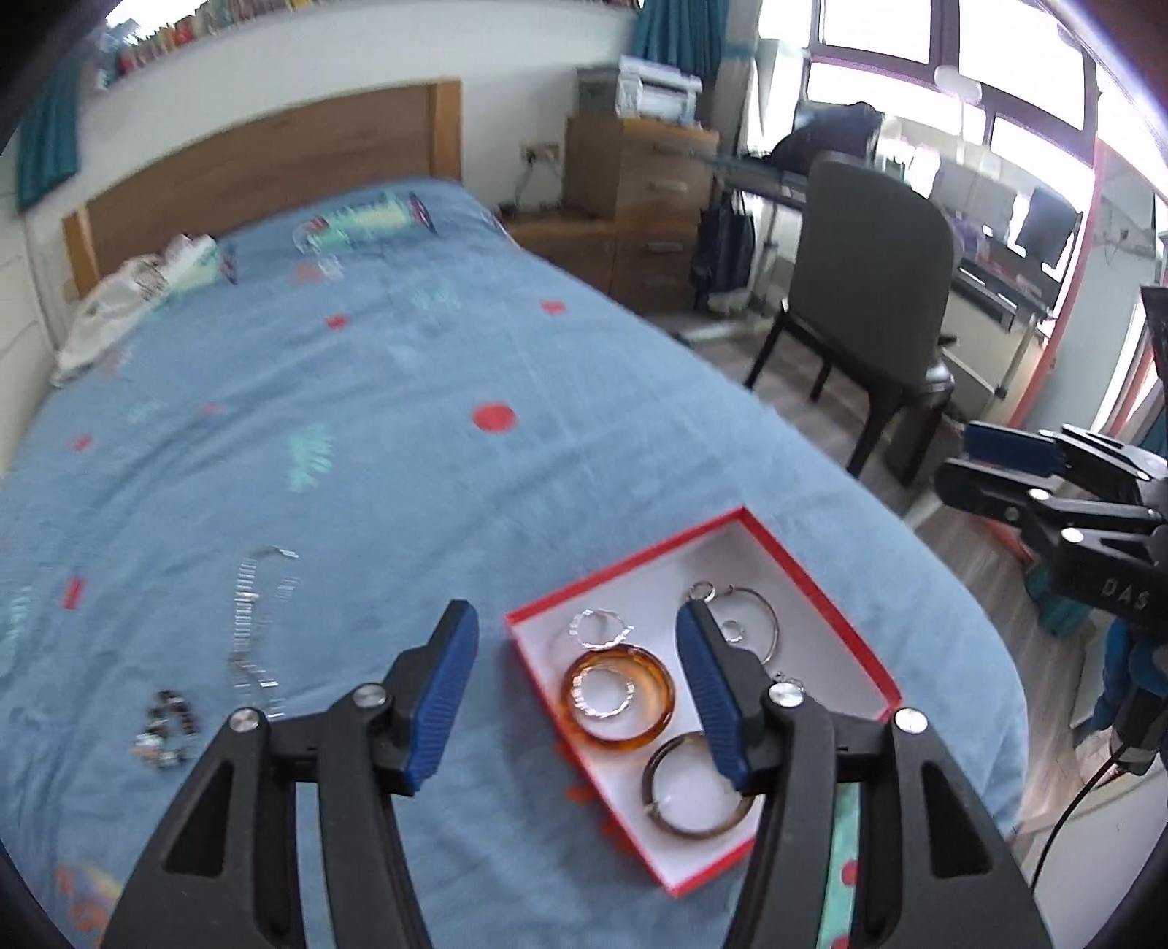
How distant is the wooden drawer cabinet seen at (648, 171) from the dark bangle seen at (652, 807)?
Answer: I get 176.3 cm.
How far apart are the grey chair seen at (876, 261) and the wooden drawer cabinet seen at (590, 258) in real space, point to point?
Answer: Looks like 106.0 cm.
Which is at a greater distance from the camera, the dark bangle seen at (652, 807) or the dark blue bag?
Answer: Looks like the dark blue bag.
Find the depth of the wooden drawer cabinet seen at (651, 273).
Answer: 165.0 cm.
